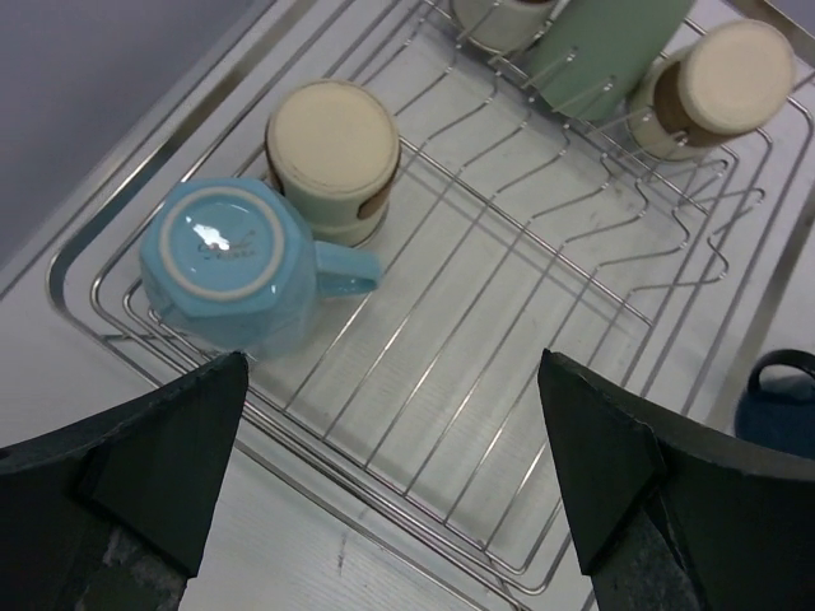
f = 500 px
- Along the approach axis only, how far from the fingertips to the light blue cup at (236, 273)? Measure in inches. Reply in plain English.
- Along the tool axis, the light blue cup at (236, 273) sits beyond the tool tip by 2.4 inches.
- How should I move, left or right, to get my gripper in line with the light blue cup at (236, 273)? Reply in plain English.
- The lateral correction needed for the light blue cup at (236, 273) is to the left.
